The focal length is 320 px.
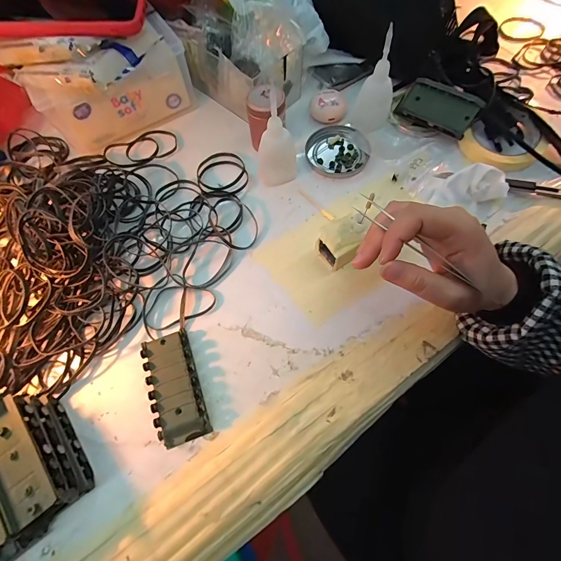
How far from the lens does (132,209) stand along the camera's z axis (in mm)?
383

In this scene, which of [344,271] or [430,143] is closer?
[344,271]

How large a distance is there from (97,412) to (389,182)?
0.396m

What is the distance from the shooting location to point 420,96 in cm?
40.3

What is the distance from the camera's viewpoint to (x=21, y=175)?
0.407m

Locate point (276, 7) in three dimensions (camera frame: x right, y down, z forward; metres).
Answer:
(-0.004, -0.312, 0.366)

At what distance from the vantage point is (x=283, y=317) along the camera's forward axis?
326mm

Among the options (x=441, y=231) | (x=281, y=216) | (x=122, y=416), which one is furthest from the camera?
(x=281, y=216)

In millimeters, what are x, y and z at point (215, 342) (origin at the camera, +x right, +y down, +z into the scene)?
(-64, 61, 319)

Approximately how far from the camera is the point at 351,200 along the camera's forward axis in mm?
380

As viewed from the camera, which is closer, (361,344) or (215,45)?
(361,344)

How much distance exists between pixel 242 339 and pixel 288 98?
0.346 metres

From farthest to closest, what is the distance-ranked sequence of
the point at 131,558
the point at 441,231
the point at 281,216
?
the point at 281,216, the point at 131,558, the point at 441,231

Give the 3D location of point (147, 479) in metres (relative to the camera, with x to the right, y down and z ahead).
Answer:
(-0.113, 0.170, 0.274)

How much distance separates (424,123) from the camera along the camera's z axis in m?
0.403

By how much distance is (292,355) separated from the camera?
31.1cm

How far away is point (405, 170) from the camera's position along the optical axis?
377mm

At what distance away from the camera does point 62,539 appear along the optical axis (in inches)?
10.23

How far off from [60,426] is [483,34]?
0.676 meters

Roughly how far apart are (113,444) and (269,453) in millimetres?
142

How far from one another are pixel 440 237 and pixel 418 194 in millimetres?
171

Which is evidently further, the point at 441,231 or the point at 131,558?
the point at 131,558

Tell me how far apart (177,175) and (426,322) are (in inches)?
13.19
